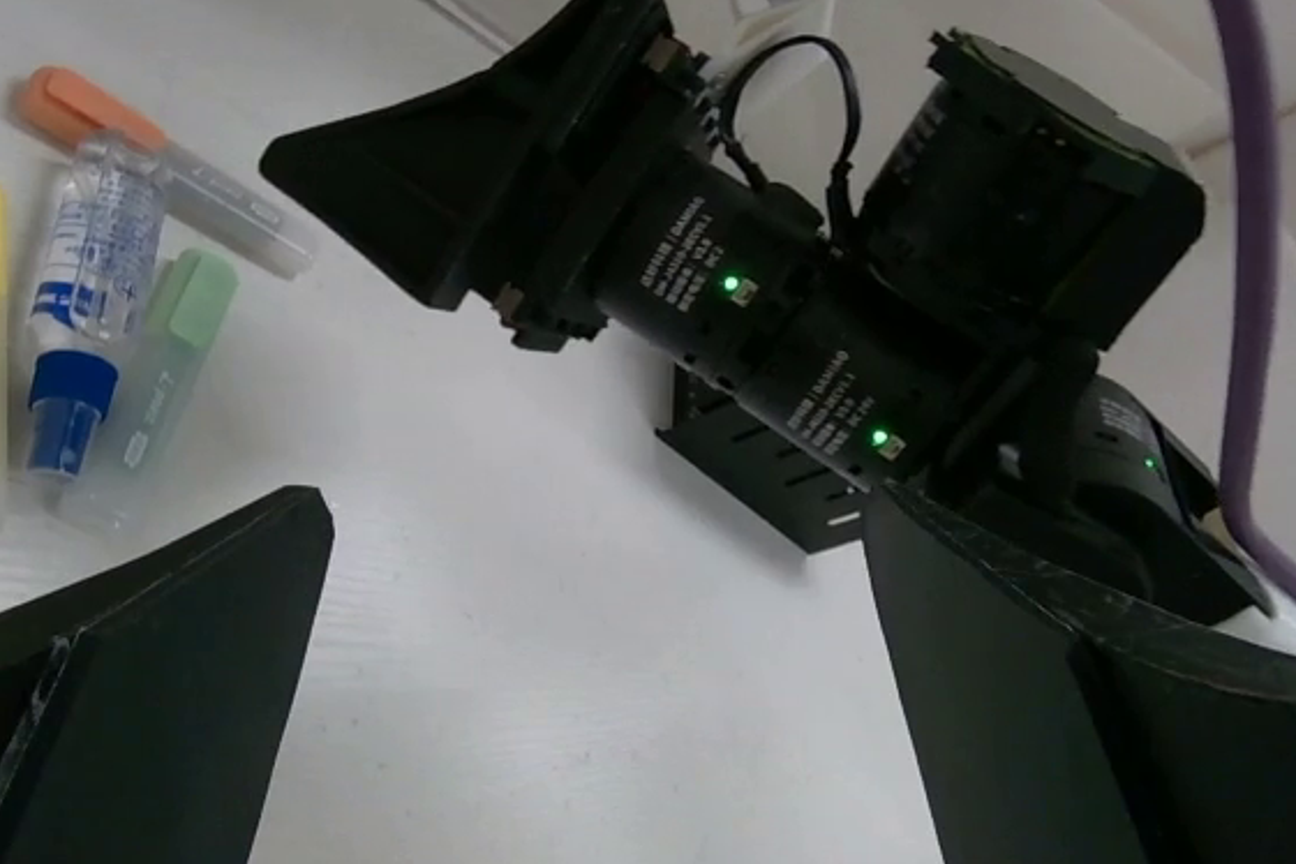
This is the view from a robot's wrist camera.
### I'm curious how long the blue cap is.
3.8 cm

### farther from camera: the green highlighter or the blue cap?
the green highlighter

